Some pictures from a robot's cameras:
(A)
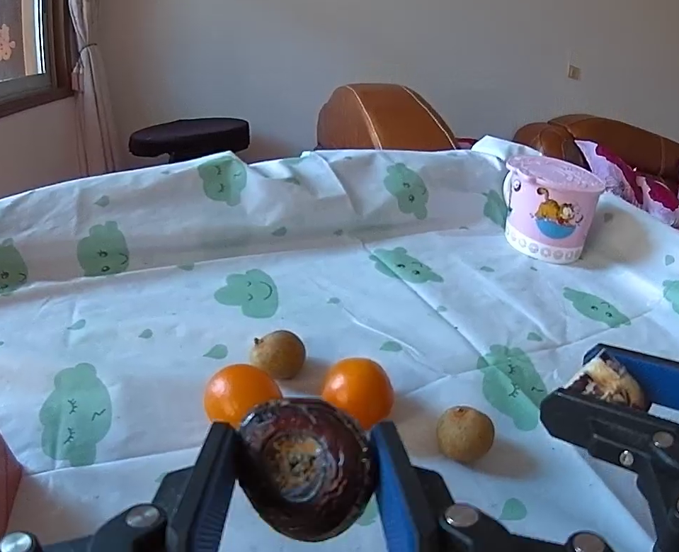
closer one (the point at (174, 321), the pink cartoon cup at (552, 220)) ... point at (174, 321)
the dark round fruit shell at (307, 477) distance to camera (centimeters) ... 10.0
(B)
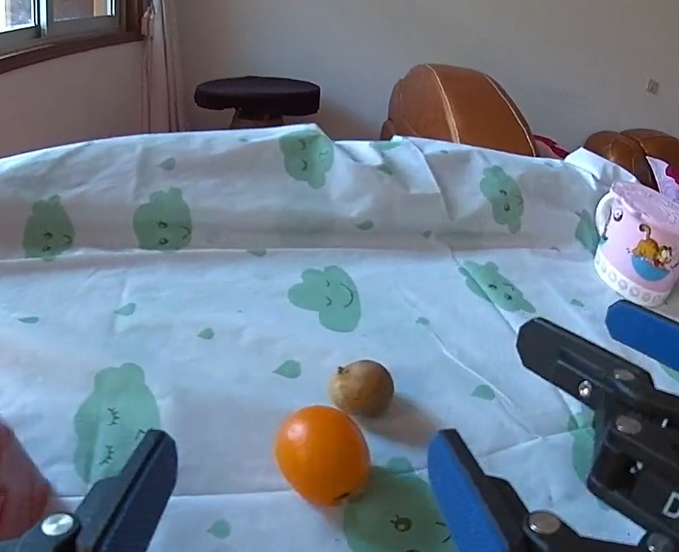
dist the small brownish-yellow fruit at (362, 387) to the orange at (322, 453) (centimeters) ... 4.6
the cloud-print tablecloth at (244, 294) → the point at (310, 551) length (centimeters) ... 16.0
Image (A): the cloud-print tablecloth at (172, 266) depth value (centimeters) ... 32.7
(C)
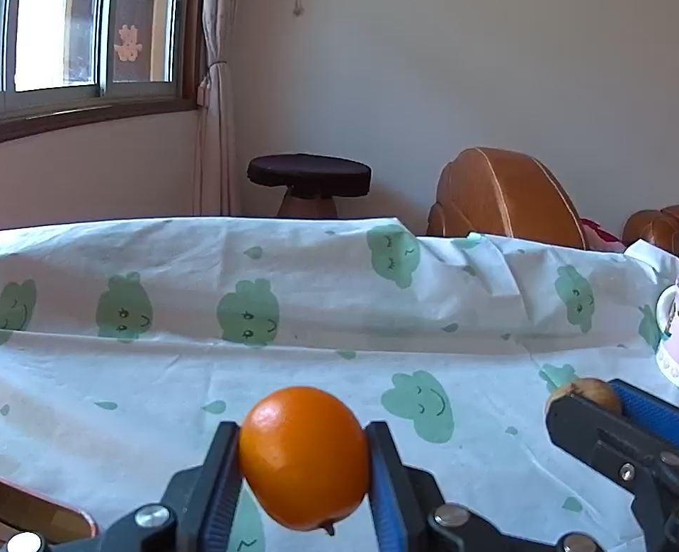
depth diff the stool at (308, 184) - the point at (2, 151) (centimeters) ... 99.6
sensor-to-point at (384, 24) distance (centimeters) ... 208.8
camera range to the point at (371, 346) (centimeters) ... 30.2
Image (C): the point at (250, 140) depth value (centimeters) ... 239.0
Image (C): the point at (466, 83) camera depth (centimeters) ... 214.6
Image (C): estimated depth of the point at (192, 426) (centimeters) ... 21.0
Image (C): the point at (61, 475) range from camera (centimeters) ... 16.1
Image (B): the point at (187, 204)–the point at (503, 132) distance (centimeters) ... 111.4
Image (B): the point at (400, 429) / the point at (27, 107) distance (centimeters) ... 163.3
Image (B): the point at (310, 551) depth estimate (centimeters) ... 13.4
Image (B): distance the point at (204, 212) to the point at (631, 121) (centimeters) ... 285.0
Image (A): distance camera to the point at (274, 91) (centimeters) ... 226.5
